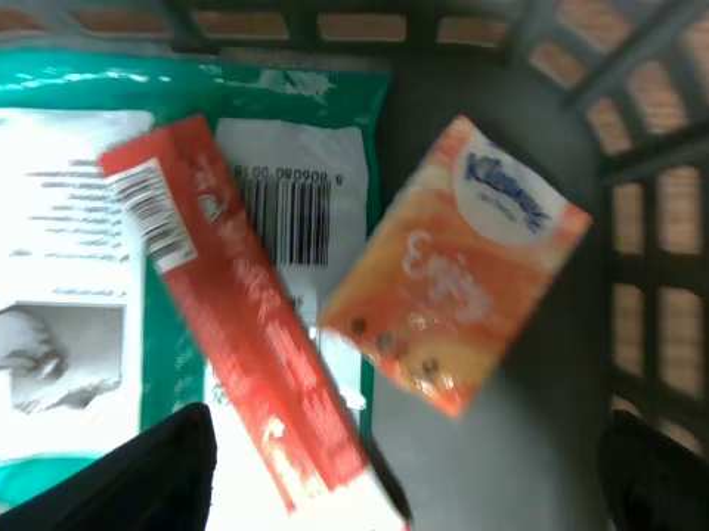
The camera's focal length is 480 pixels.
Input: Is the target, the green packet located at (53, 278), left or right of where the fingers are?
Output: left
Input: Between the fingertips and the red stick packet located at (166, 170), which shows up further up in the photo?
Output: the red stick packet located at (166, 170)
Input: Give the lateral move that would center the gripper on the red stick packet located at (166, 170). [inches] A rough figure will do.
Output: left: 3in
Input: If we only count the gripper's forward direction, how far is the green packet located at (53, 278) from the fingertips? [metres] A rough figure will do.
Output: 0.06m
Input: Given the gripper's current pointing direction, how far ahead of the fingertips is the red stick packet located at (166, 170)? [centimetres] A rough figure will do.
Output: 7cm
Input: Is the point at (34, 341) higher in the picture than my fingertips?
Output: yes
